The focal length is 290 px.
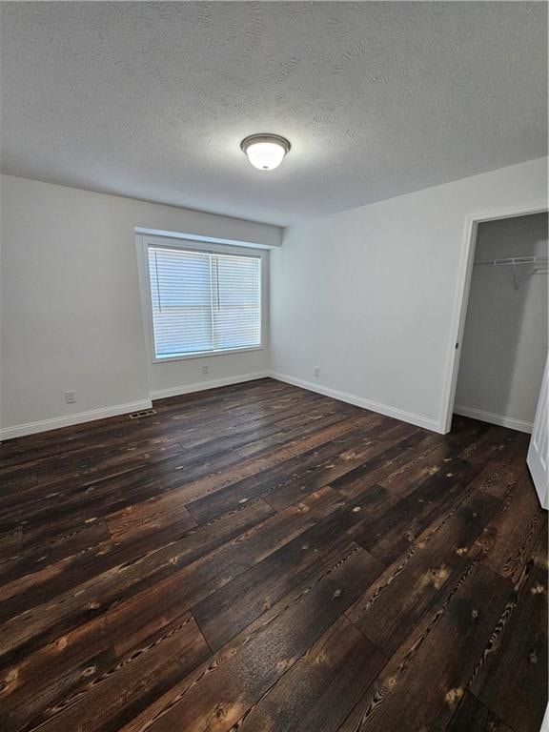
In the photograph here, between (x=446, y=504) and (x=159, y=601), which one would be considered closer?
(x=159, y=601)

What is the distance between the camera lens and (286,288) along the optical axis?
477cm

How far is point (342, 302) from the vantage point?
3.93 m

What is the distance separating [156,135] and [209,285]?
2537 mm

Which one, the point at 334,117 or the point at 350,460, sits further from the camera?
the point at 350,460

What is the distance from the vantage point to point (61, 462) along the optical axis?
8.45ft

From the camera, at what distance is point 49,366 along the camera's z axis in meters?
3.11

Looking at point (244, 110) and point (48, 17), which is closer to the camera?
point (48, 17)

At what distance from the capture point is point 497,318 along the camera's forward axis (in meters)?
3.25

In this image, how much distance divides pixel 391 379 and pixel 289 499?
2.10m

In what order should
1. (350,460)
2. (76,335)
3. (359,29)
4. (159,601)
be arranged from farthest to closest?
(76,335) → (350,460) → (159,601) → (359,29)

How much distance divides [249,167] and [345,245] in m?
1.76

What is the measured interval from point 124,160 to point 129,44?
126 centimetres

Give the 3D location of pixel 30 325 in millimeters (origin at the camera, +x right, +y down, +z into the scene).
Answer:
(-2486, -412, 2947)

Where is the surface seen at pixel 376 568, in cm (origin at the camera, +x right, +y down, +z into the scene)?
(55, 111, 158)

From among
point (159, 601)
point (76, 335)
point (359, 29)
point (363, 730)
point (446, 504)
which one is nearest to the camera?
point (363, 730)

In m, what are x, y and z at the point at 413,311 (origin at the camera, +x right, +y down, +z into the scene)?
(1.55, -0.61, 3.24)

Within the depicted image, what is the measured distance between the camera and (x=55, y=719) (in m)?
1.00

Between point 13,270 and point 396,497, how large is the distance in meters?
3.95

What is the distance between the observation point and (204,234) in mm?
3932

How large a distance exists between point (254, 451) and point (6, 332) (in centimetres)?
271

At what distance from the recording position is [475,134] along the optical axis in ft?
6.33

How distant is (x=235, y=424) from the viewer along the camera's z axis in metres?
3.38
